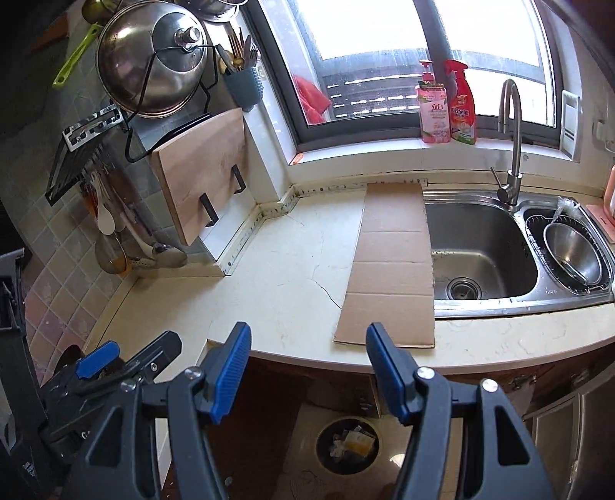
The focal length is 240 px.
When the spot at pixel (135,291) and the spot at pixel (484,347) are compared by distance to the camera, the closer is the spot at pixel (484,347).
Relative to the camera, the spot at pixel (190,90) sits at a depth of 38.3 cm.
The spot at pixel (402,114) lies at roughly 62.5 cm from the camera.
